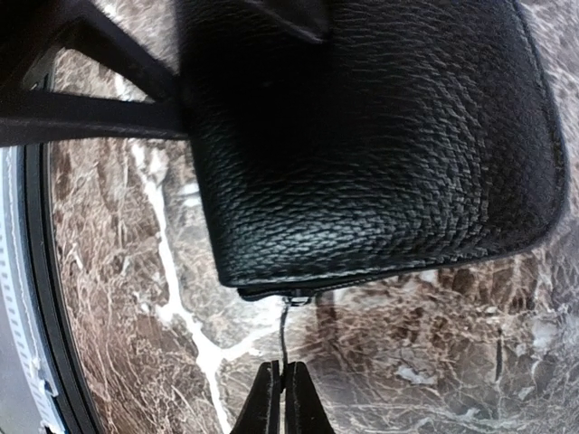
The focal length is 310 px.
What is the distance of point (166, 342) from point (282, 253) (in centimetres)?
8.6

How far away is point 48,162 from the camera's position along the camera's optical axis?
0.16 metres

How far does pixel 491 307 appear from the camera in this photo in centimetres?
8.3

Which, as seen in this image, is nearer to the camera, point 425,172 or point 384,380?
point 425,172

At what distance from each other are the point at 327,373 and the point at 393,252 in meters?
0.06

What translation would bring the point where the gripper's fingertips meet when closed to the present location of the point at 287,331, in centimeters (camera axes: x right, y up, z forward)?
(0.2, 1.0, 1.5)

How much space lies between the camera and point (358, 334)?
99mm

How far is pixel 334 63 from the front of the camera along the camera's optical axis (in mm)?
69

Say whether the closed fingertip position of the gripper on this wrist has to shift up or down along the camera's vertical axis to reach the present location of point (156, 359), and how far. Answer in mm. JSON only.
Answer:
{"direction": "down", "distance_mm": 18}

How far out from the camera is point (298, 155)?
77 millimetres

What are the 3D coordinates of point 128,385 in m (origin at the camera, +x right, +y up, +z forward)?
(-0.087, -0.096, 0.145)

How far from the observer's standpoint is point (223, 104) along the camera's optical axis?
84 mm

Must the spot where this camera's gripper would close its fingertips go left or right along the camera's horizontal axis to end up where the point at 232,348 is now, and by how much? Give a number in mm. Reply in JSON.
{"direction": "left", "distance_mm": 20}

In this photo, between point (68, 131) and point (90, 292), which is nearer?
point (68, 131)

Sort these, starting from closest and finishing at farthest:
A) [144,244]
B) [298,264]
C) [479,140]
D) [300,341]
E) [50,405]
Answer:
[479,140] → [298,264] → [300,341] → [144,244] → [50,405]

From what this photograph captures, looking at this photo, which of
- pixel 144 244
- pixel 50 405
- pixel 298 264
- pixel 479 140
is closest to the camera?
pixel 479 140

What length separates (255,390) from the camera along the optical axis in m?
0.07

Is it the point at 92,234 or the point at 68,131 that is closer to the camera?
the point at 68,131

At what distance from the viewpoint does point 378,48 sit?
0.206 feet

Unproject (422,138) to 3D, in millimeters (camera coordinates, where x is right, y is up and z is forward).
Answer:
(32, 18, 63)

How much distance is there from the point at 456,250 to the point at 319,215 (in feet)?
0.11

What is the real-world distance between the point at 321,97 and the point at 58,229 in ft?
0.57

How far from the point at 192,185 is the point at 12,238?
18.9 cm

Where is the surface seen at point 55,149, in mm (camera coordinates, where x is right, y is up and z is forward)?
(-139, 42, 153)

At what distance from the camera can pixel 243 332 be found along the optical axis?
0.377 feet

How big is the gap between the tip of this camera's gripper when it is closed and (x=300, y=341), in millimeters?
17

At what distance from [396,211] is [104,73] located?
0.513ft
